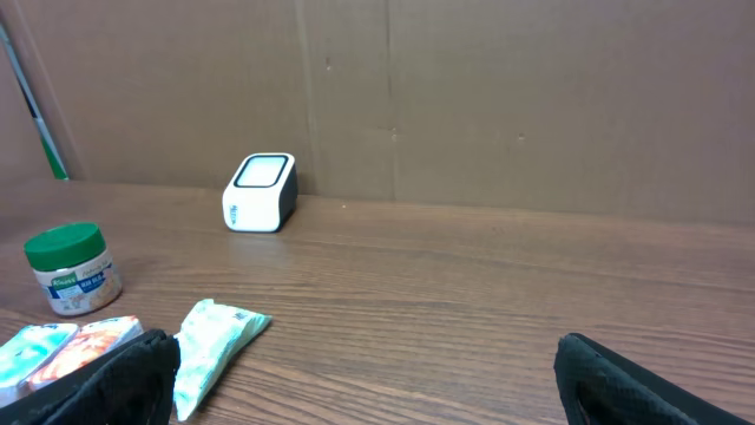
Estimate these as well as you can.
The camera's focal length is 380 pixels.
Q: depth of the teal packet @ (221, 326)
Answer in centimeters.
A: 34.7
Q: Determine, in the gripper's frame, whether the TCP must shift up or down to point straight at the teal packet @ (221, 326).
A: down
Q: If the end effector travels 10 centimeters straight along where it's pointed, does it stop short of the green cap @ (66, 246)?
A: Yes.
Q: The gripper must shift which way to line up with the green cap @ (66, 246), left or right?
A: left
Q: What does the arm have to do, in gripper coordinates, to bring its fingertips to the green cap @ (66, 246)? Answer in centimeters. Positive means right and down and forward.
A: (-31.5, 12.2, 26.2)
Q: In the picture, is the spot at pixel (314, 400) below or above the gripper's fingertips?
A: Below.
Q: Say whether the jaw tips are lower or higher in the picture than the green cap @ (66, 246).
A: Lower.
